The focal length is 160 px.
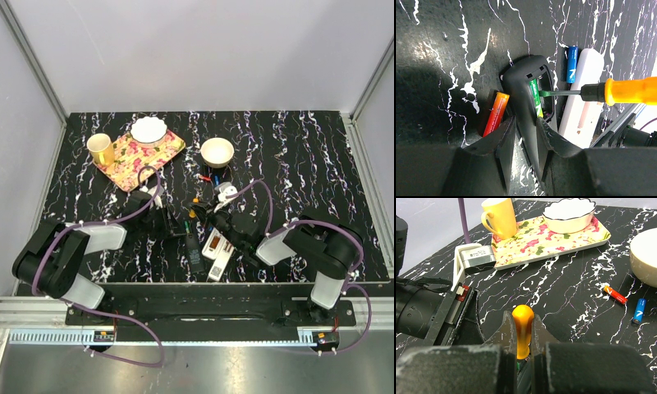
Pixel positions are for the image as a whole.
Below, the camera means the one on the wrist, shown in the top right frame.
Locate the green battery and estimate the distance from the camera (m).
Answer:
(534, 91), 0.136 m

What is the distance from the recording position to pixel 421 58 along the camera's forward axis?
0.301 ft

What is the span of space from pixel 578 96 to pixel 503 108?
0.358 ft

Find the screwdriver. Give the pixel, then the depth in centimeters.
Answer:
(624, 91), 10.2 centimeters

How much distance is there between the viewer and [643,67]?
0.463 metres

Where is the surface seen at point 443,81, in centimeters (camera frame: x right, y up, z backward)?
(-5.5, 1.2, -10.3)

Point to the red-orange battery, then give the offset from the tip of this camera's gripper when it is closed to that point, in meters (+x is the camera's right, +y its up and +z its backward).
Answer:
(496, 110), offset (-0.023, 0.010, 0.018)

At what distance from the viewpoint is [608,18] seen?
236 millimetres

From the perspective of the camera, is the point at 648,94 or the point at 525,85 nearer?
the point at 648,94

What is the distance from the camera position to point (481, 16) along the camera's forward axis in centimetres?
10.9

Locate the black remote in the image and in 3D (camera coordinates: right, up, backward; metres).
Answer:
[525, 79], at (-0.001, 0.016, -0.128)

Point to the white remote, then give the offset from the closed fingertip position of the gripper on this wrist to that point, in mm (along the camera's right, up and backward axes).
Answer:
(568, 118), offset (56, -5, -54)

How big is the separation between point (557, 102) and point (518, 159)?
0.277ft

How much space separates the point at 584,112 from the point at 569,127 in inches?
1.38

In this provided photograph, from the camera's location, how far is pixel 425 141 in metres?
0.106

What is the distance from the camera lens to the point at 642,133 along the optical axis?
43.5 centimetres

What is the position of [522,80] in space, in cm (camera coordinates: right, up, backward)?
(-0.4, 1.5, -12.7)

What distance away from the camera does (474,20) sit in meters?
0.106

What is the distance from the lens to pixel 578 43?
0.649 ft

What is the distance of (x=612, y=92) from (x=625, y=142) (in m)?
0.433

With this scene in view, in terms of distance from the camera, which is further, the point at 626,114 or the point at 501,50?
the point at 626,114

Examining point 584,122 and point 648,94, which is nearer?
point 648,94
